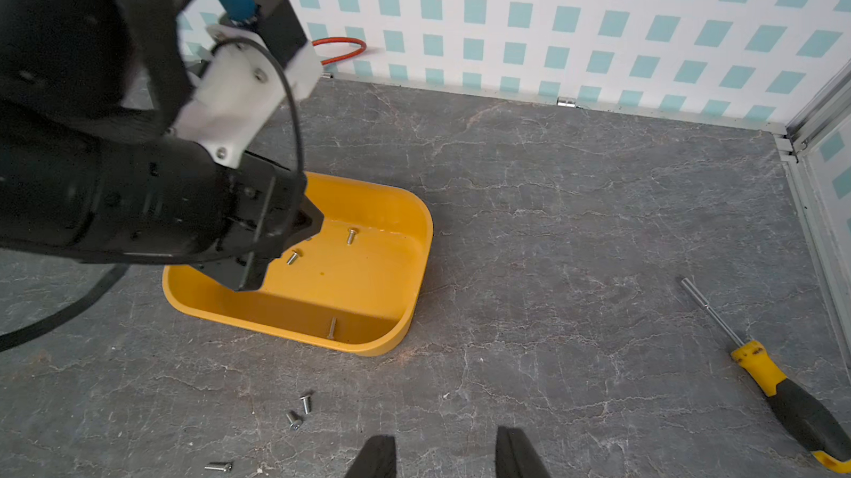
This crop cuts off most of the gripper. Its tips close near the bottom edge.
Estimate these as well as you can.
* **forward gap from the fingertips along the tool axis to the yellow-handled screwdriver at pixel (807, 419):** 15.7 cm
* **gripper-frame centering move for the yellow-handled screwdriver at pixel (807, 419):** right by 30.9 cm / down by 16.6 cm
